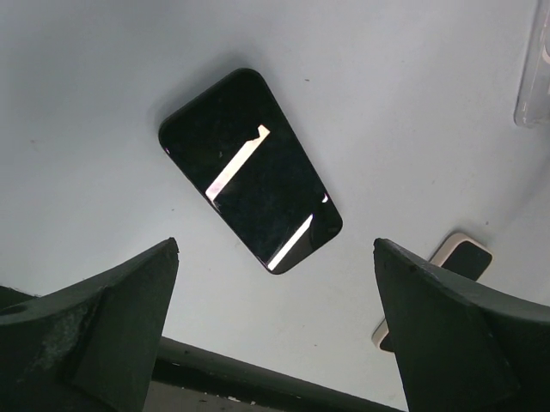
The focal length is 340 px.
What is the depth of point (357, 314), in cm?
33.8
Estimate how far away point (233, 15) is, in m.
0.185
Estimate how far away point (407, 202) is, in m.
0.295
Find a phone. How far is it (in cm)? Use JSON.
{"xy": [232, 141], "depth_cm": 20.7}
